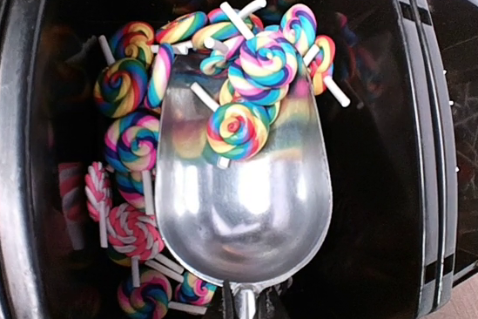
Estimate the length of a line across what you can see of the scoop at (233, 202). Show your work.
Physical size: about 5.8 cm
Opposite edges: (156, 198), (331, 208)
Size in pixels = sqrt((331 - 156)^2 + (208 - 198)^2) = 175 px
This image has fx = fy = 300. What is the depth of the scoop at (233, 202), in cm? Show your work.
Depth = focal length * physical size / size in pixels = 300 * 5.8 / 175 = 9.9 cm
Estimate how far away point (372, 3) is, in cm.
10.3
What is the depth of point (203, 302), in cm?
12.1
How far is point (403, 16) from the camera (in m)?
0.093
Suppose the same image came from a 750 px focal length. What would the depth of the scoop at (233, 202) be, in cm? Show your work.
Depth = focal length * physical size / size in pixels = 750 * 5.8 / 175 = 24.9 cm
